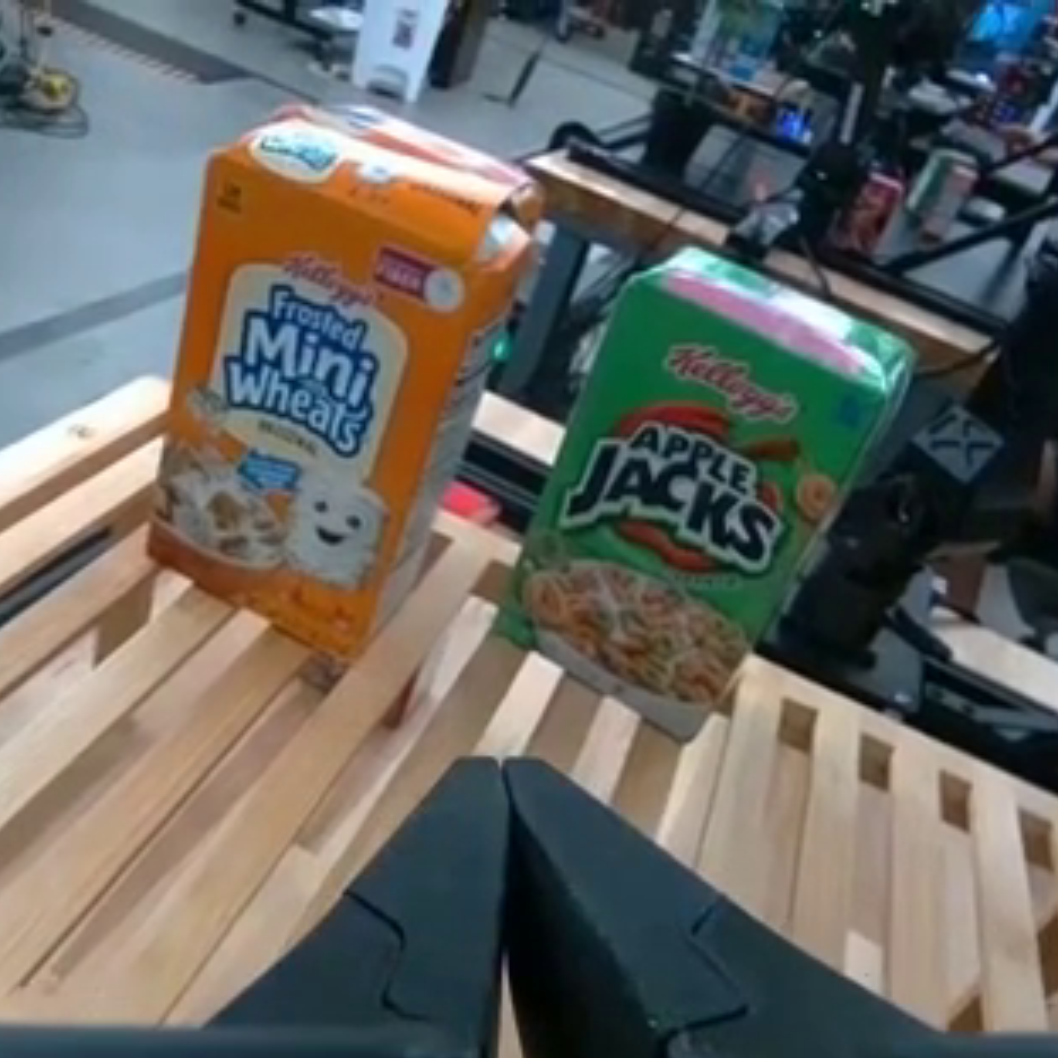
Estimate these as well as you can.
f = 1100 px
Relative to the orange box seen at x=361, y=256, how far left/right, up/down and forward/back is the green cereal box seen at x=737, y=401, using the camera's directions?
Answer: Right by 9.5 cm, down by 3.0 cm, forward by 2.3 cm.
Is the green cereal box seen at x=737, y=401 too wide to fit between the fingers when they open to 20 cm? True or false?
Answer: False.
